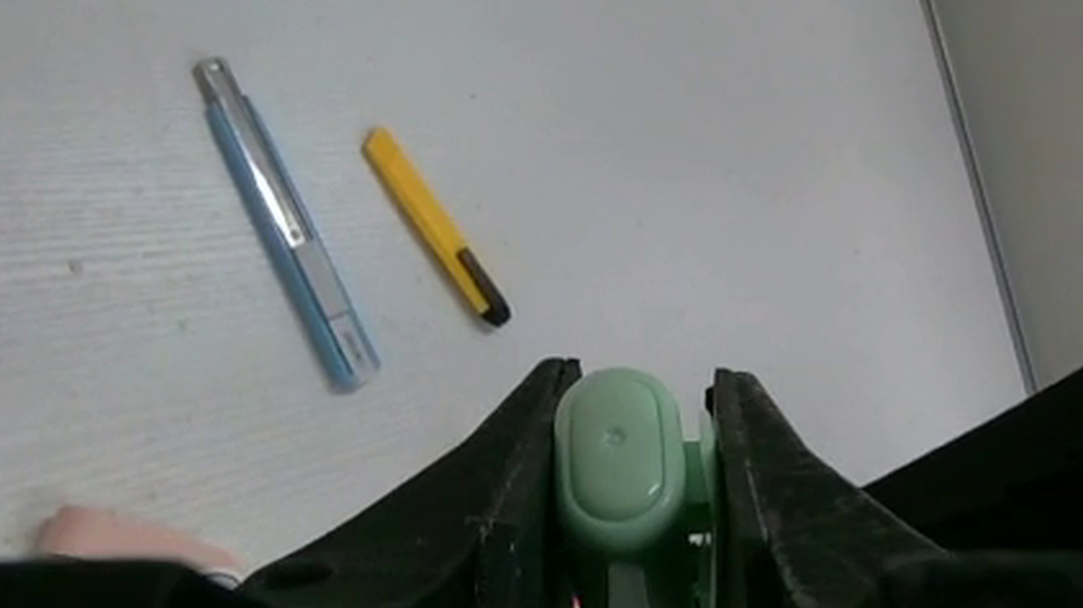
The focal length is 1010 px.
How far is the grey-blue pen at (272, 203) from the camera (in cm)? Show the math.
Physical span ~ 14.0 cm
Opposite edges: (201, 61), (362, 382)
Apparent span = sqrt((362 - 201)**2 + (382 - 61)**2) = 359 px
Distance = focal length * physical span / apparent span = 1010 * 14.0 / 359 = 39.4 cm
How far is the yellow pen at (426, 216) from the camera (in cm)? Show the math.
Physical span ~ 10.0 cm
Opposite edges: (369, 135), (501, 321)
Apparent span = sqrt((501 - 369)**2 + (321 - 135)**2) = 228 px
Distance = focal length * physical span / apparent span = 1010 * 10.0 / 228 = 44.3 cm
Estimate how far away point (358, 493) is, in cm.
40.3
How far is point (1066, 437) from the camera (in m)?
0.160
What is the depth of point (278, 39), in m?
0.419
